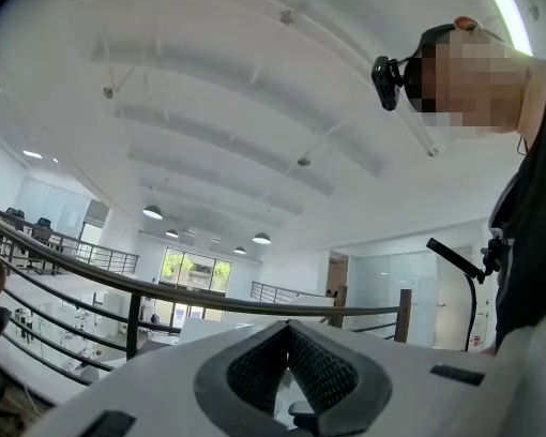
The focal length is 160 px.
Which is at a greater distance from the camera, the spot at pixel (420, 206) or the spot at pixel (210, 198)?
a. the spot at pixel (420, 206)
b. the spot at pixel (210, 198)
b
Determine whether the spot at pixel (231, 272) is positioned at a distance of less than 3 meters from the camera.
a. Yes
b. No
b
Quick sanity check: the spot at pixel (288, 223) more than 3 meters out from the camera?
a. Yes
b. No
a
For this image, determine the depth of the spot at pixel (239, 232).
a. 7.1 meters
b. 14.9 meters
a
what is distance of the spot at pixel (182, 187) to the camera
a. 2.2 meters
b. 3.4 meters
c. 5.2 meters
d. 1.5 meters
c
the depth at the spot at pixel (284, 260)?
a. 6.0 meters
b. 3.4 meters
a
